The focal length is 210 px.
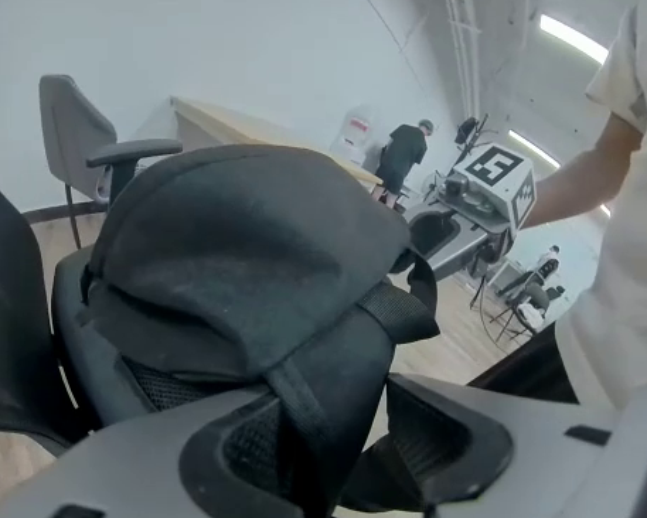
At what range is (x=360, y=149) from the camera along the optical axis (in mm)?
2145

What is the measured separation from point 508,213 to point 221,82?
1.66 meters

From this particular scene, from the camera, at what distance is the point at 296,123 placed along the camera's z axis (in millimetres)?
1721

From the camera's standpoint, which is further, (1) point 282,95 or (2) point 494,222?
(1) point 282,95

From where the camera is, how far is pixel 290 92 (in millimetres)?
1468

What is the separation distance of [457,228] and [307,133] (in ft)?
6.74

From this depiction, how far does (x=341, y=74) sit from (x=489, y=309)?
12.281ft

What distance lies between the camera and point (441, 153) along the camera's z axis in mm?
4470

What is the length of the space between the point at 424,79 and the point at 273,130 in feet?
9.20

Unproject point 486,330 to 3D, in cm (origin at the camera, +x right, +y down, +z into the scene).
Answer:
(204.7, 90.0, 218.5)

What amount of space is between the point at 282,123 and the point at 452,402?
2009mm

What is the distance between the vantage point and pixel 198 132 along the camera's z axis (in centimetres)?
122.2

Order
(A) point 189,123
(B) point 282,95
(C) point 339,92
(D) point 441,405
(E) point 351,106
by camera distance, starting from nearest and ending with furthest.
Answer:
(D) point 441,405
(A) point 189,123
(B) point 282,95
(C) point 339,92
(E) point 351,106

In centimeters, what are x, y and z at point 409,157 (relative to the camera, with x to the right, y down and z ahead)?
(99.0, -119.4, 224.9)

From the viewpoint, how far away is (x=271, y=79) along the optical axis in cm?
129.1

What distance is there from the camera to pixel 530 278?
2753 millimetres

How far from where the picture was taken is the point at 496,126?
10.976ft

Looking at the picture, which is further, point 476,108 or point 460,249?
point 476,108

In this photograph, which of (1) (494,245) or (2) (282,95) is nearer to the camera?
(1) (494,245)

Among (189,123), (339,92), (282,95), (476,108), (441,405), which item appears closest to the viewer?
(441,405)

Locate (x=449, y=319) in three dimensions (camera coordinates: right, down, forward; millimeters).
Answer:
(1334, 639, 1999)

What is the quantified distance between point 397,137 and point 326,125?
882 millimetres

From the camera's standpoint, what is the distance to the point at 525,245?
329.4 centimetres
